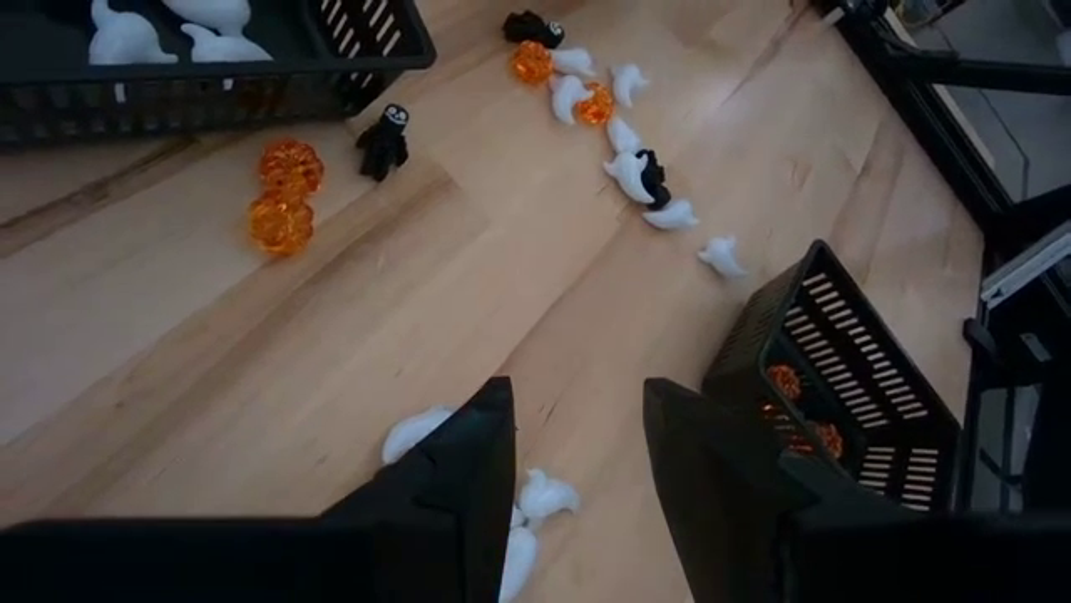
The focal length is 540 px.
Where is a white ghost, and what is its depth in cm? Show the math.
Location: (626, 168)
Opposite edges: (624, 152), (631, 198)
Size in the image = sqrt((631 - 624)^2 + (198 - 152)^2) = 47 px
Actual size ≈ 2.6 cm
Depth = focal length * actual size / size in the image = 540 * 2.6 / 47 = 29.9 cm
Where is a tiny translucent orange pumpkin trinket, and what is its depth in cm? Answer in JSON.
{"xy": [532, 64], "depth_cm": 29.4}
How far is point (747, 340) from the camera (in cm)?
28.5
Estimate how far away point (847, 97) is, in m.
0.524
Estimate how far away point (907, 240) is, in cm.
50.1
